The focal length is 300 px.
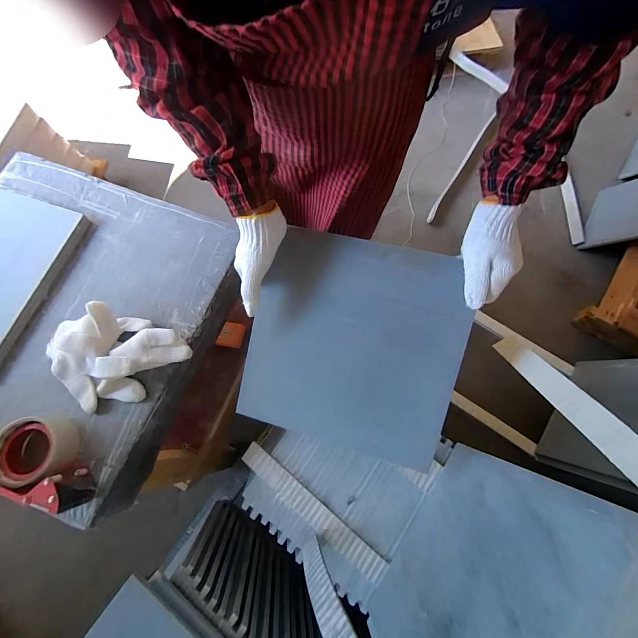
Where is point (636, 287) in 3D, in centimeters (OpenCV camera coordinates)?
(102.1, -10.0, 97.6)

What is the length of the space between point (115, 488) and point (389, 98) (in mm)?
640

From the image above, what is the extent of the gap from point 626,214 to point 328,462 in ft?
4.71

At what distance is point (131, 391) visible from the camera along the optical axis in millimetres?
446

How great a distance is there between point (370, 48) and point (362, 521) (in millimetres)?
630

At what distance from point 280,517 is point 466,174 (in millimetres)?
1398

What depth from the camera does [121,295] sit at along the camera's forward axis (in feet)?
1.65

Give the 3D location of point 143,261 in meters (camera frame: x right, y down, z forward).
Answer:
(-0.300, -0.098, 0.519)

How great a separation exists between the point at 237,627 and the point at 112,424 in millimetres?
394

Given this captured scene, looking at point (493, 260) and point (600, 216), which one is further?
point (600, 216)

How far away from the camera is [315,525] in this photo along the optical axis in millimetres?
527

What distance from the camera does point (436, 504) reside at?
1.613 feet

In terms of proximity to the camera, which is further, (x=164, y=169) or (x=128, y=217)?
(x=164, y=169)

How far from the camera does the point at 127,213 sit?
0.55 metres

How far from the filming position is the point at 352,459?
554mm

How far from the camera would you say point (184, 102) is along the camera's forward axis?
0.29 metres

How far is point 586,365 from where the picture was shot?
875 millimetres

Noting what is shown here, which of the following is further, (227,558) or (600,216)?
(600,216)

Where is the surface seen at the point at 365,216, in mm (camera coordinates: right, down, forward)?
(92, -205, 607)

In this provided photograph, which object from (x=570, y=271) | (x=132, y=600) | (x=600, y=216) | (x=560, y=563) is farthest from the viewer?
(x=600, y=216)

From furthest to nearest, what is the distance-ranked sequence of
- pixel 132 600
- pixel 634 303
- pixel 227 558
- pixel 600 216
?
pixel 600 216 > pixel 634 303 > pixel 227 558 > pixel 132 600

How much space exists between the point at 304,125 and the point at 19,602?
1.44 metres

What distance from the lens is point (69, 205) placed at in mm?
556
